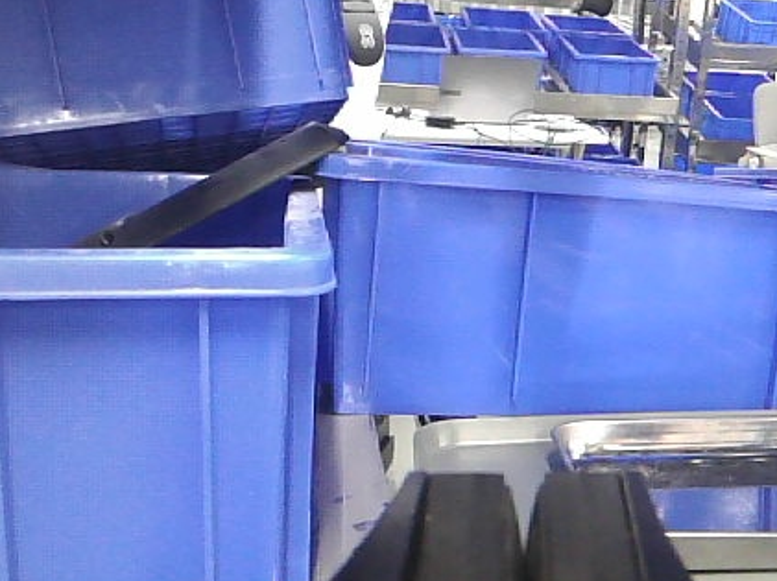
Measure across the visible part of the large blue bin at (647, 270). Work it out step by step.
Real span ≈ 17.3 cm
Edge pixels: (645, 408), (650, 172)
Apparent span = √((650 − 645)² + (408 − 172)²) = 236 px
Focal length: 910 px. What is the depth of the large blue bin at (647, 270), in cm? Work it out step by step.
Depth = focal length × real span / apparent span = 910 × 17.3 / 236 = 66.7 cm
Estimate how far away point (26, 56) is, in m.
0.76
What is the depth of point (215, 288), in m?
0.31
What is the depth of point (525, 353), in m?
0.64
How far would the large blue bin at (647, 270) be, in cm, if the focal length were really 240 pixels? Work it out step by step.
Depth = focal length × real span / apparent span = 240 × 17.3 / 236 = 17.6 cm
